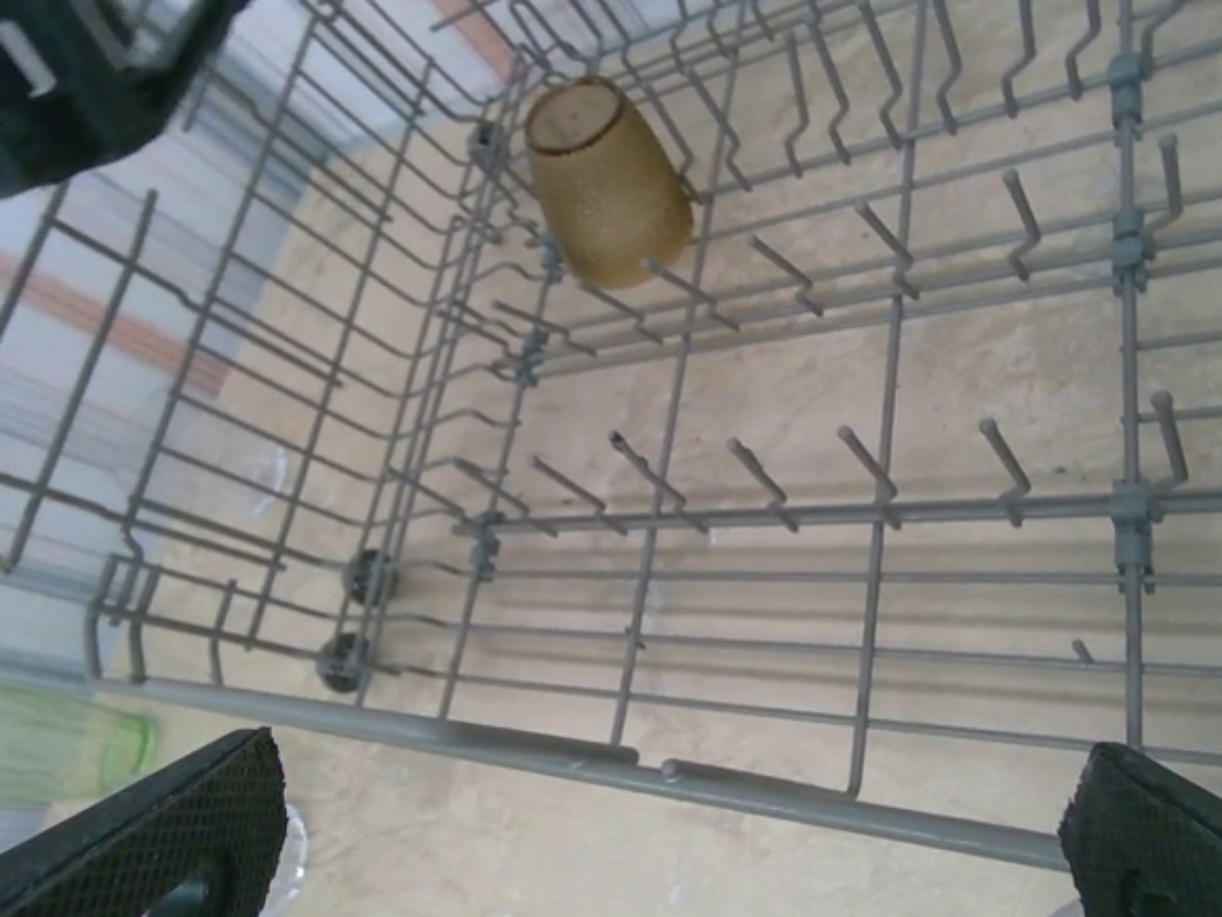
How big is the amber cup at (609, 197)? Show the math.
Physical size ≈ 9.4 cm
Edge pixels: (548, 93), (652, 269)
Size in pixels = sqrt((652 - 548)^2 + (269 - 93)^2) = 204 px
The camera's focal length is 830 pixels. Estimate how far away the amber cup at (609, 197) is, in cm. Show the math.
Distance from the camera = focal length * physical size / size in pixels = 830 * 9.4 / 204 = 38.2 cm
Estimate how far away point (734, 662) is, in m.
0.38
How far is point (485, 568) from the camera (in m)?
0.46
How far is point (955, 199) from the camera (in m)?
0.40
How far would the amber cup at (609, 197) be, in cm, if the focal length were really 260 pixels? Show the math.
Distance from the camera = focal length * physical size / size in pixels = 260 * 9.4 / 204 = 12.0 cm
